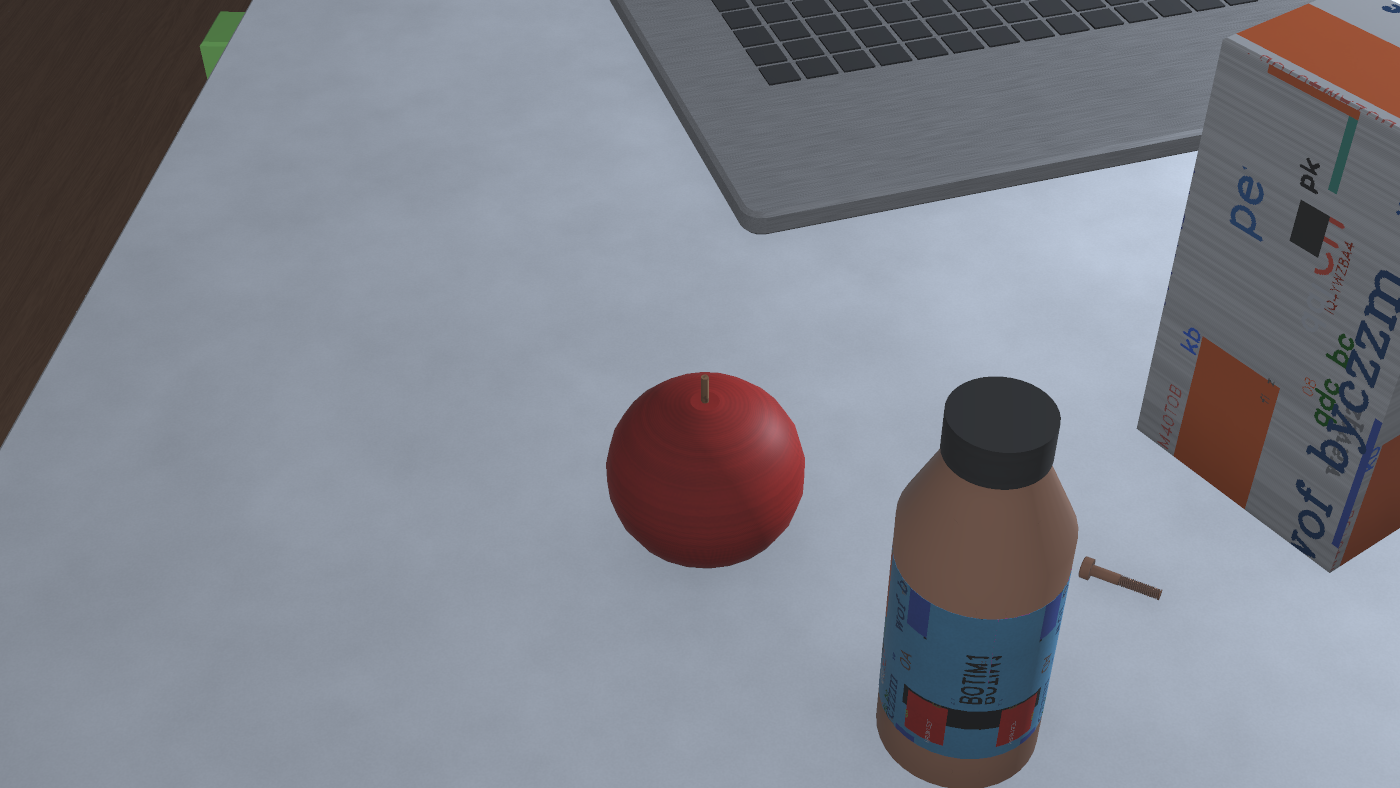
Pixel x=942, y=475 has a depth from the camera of 43.8 cm.
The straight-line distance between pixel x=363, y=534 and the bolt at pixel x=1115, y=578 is 25.8 cm.
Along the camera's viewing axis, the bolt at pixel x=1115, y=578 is 55.2 cm out.
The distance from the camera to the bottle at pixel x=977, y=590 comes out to 43.8 cm.
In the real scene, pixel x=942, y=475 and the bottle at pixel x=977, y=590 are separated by 3.2 cm, point to point.
